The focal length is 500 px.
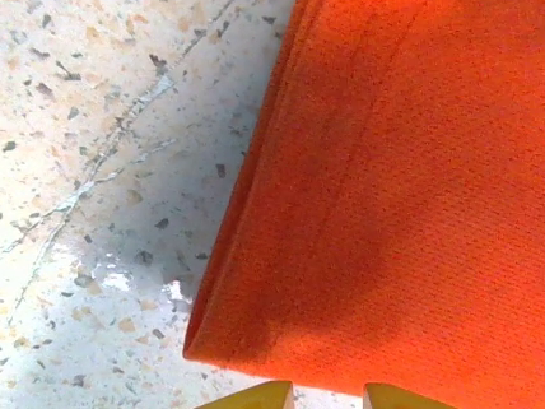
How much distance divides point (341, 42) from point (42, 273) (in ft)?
0.259

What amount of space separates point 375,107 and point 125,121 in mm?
49

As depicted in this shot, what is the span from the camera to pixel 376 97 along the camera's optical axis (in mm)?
99

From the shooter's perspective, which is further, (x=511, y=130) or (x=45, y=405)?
(x=45, y=405)

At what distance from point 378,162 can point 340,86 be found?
1.8cm

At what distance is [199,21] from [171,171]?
0.030m

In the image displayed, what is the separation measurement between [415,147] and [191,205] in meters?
0.049

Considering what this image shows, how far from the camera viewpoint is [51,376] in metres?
0.120

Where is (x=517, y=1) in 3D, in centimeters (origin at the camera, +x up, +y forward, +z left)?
(4.0, 9.4, -4.8)

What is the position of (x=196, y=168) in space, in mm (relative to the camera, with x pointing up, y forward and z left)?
(7, 104, 15)

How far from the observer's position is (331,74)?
3.83 inches

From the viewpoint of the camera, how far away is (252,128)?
0.102 m

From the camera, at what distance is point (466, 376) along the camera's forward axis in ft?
0.388

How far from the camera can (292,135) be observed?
0.329 ft

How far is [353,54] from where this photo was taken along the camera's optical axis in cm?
9.6

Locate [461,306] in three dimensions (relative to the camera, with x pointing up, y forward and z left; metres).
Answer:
(-0.024, 0.113, -0.045)

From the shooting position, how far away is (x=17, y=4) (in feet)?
0.305

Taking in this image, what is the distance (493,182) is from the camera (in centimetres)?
10.5

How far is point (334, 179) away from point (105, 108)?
4.7 centimetres

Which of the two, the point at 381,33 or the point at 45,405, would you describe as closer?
the point at 381,33

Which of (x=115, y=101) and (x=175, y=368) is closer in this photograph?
(x=115, y=101)
